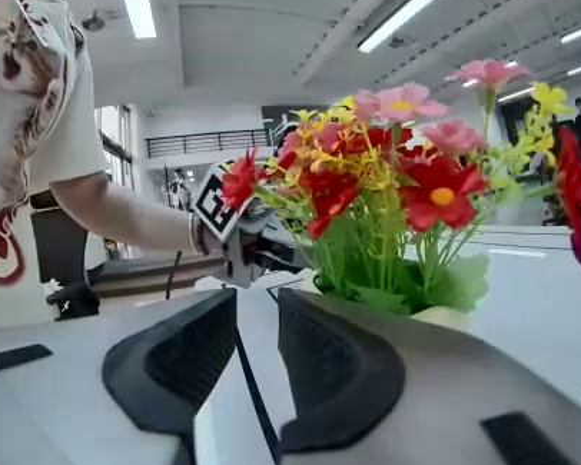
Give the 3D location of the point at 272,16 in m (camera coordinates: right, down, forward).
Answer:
(-0.116, -2.412, 1.693)

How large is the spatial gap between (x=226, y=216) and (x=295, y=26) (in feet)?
9.88

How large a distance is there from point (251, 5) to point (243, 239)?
264.9 cm

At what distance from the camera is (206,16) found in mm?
1459

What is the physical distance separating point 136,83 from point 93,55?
2.935ft

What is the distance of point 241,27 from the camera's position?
1777 mm

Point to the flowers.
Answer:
(411, 192)

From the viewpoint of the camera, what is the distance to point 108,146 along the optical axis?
4326 millimetres

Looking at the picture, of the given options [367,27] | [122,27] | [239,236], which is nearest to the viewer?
[239,236]

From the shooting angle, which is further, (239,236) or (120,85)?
(120,85)

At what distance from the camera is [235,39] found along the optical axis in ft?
6.45

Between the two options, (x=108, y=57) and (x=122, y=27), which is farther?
(x=108, y=57)

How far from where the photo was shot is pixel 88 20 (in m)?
0.73

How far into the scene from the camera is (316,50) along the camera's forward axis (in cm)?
250.4

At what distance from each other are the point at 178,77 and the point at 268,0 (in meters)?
1.70

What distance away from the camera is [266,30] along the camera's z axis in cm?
192.8

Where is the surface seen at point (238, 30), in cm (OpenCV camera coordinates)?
(-55.4, -236.4, 181.2)

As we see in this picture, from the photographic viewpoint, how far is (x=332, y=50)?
2.33 meters
